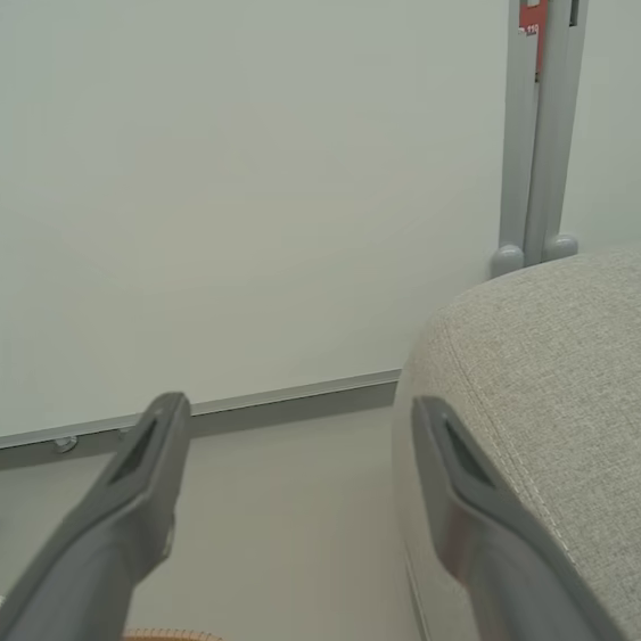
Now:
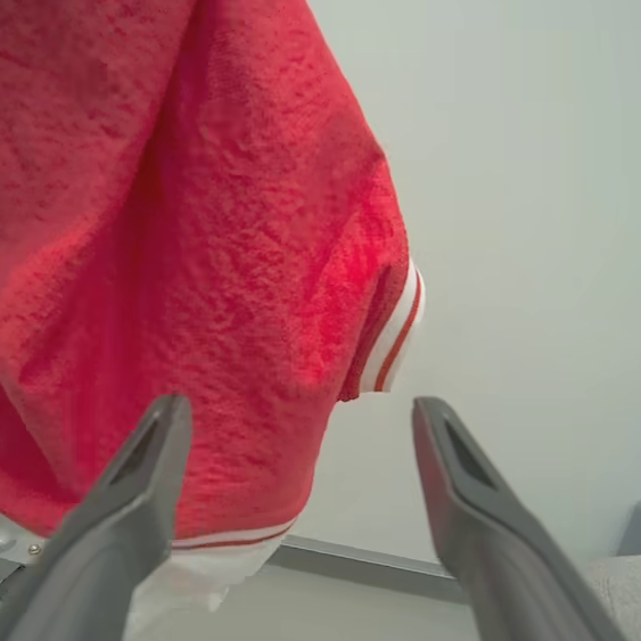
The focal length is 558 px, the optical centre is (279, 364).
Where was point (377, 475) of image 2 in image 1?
[255, 315]
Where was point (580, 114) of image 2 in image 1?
out of view
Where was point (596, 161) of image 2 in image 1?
out of view
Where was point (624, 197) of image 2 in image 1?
out of view
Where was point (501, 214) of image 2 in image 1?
[272, 2]
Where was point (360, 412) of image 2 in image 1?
[215, 259]
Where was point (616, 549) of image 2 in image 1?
hidden
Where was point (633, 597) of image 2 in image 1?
[464, 317]
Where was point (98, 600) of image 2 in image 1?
on the gripper
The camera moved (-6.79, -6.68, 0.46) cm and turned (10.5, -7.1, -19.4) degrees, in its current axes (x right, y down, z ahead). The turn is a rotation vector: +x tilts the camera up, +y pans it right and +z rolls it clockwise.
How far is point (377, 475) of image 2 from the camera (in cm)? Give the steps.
Same point in image 1: (255, 315)
Lens distortion: small
Without the rotation = (255, 315) rotated by (-10.5, 7.1, 19.4) degrees = (324, 422)
Shift in x = 324 - 377 = -53 px
Pixels from centre = 324 - 279 = 45 px
Depth = (focal length * move right - pixels from centre * move ahead) / shift = (558 * (-6.79) - 45 * 0.46) / (-53) = (-3788.82 - 20.7) / (-53) = -3809.52 / (-53) = 71.9 cm
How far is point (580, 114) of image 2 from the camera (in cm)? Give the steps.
Same point in image 1: out of view, so can't triangulate
Depth ~ 52.6 cm
